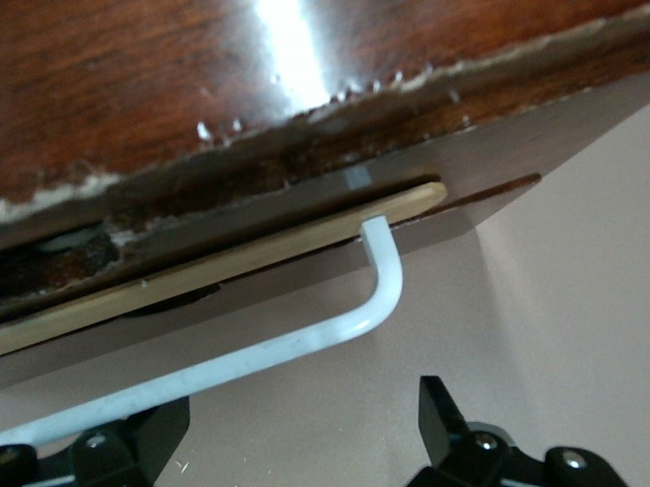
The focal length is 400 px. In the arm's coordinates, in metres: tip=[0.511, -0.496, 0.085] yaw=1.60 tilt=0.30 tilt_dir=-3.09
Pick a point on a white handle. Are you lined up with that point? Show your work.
White handle: pixel (242, 362)
Going straight down, the gripper lands at: (314, 372)
Offset right in the image ≈ -0.012 m
Offset up in the image ≈ 0.017 m
Image right, in the arm's axes = (cos(yaw), sin(yaw)) = (cos(1.60), sin(1.60)) = (-0.029, 1.000)
Image up, in the arm's axes = (-sin(yaw), cos(yaw)) = (-1.000, -0.029)
Move = offset right × image right + offset up × image up = -0.012 × (-0.029, 1.000) + 0.017 × (-1.000, -0.029) = (-0.017, -0.012) m
Goal = tip + move = (0.511, -0.496) + (-0.017, -0.012) = (0.494, -0.508) m
Length of the move = √((-0.017)² + (-0.012)²) = 0.021 m
Lined up (within 0.02 m)? 0.021 ≥ 0.02, so no
